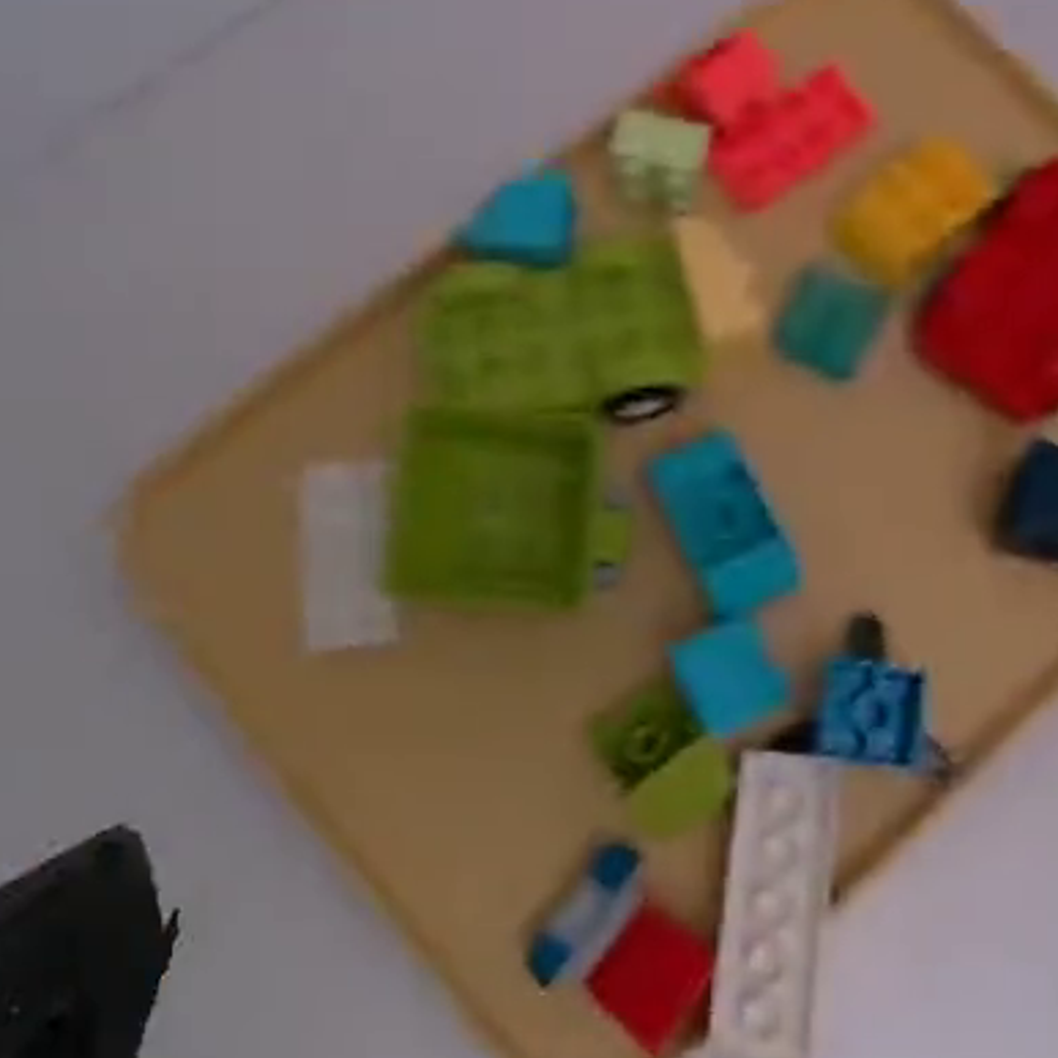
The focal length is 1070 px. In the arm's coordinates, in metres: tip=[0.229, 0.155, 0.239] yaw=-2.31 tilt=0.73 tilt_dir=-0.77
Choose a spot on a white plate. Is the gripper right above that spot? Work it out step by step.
White plate: at (775, 914)
Spot straight below the gripper: (661, 824)
Error right in the picture: about 0.035 m
Error up in the picture: about -0.028 m
Picture right, in the arm's axes = (cos(yaw), sin(yaw)) = (cos(-2.31), sin(-2.31)) = (-0.674, -0.739)
Picture up, in the arm's axes = (-sin(yaw), cos(yaw)) = (0.739, -0.674)
Move = error right * picture right + error up * picture up = 0.035 * (-0.674, -0.739) + (-0.028) * (0.739, -0.674) = (-0.044, -0.007) m
New position = tip + move = (0.229, 0.155) + (-0.044, -0.007) = (0.185, 0.148) m
Distance to move = sqrt((-0.044)^2 + (-0.007)^2) = 0.045 m
Lined up (within 0.02 m)? 0.045 >= 0.02, so no
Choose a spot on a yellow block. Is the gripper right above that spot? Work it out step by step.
Yellow block: at (914, 209)
Spot straight below the gripper: (661, 824)
Error right in the picture: about 0.093 m
Error up in the picture: about 0.216 m
Picture right, in the arm's axes = (cos(yaw), sin(yaw)) = (cos(-2.31), sin(-2.31)) = (-0.674, -0.739)
Picture up, in the arm's axes = (-sin(yaw), cos(yaw)) = (0.739, -0.674)
Move = error right * picture right + error up * picture up = 0.093 * (-0.674, -0.739) + 0.216 * (0.739, -0.674) = (0.097, -0.214) m
New position = tip + move = (0.229, 0.155) + (0.097, -0.214) = (0.326, -0.059) m
Distance to move = sqrt(0.097^2 + (-0.214)^2) = 0.235 m
Lined up (within 0.02 m)? 0.235 >= 0.02, so no
